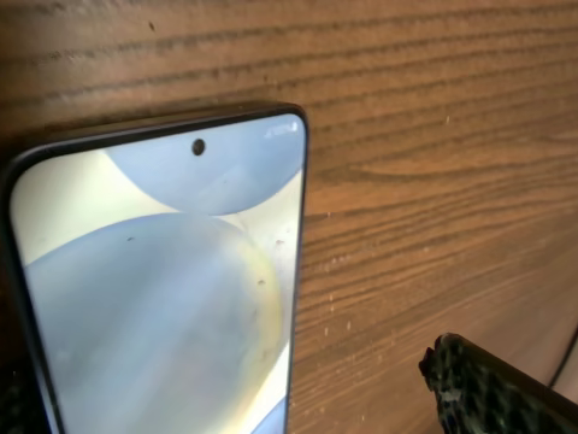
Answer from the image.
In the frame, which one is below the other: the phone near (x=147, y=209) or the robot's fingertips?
The robot's fingertips
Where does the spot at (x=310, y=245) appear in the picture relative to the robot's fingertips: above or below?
Above
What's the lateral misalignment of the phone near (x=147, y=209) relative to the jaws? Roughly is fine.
Left: 2 centimeters
